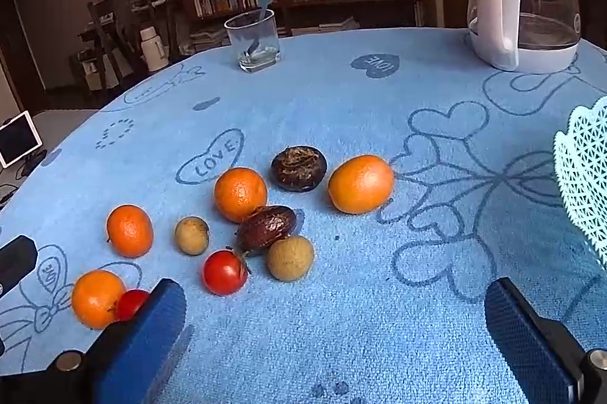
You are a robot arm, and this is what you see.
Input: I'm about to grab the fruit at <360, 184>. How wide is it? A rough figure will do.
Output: Approximately 44 mm.
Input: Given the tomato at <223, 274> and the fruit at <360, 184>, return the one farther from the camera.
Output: The fruit.
